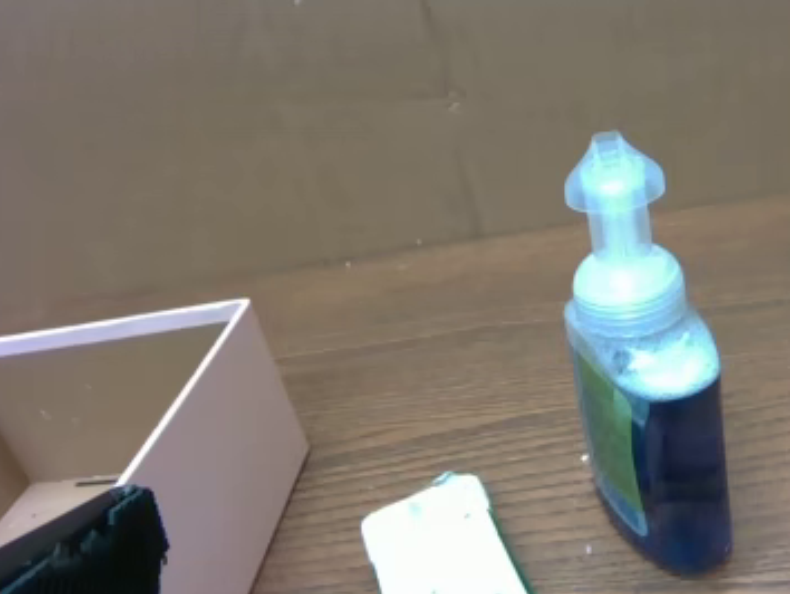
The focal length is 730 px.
Left of the end effector or right of it, where's the bottle?
(A) right
(B) left
A

Robot, how far forward along the tool axis is the bottle from your fingertips?
(A) 330 millimetres
(B) 77 millimetres
(C) 160 millimetres
(D) 38 millimetres
C

